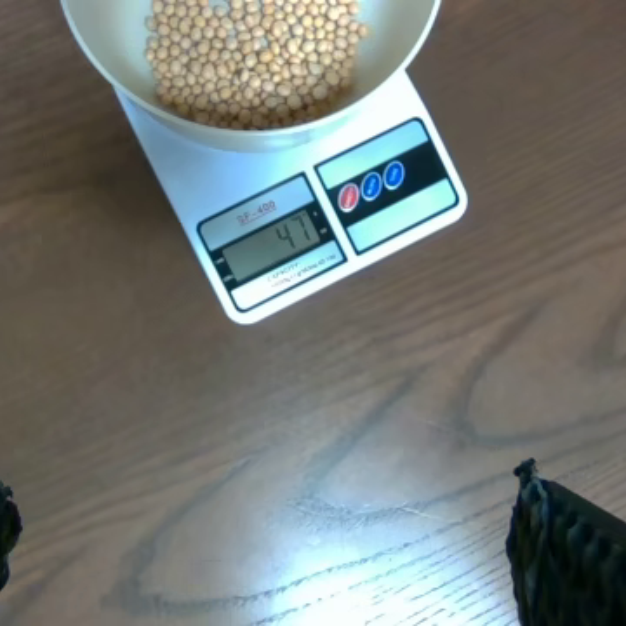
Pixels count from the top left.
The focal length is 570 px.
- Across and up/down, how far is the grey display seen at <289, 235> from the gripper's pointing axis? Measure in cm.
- right by 1.1 cm, down by 2.7 cm
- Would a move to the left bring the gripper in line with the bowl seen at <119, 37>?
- yes
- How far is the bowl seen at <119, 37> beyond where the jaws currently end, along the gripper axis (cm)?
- 23.7 cm
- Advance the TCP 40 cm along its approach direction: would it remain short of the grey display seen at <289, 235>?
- no
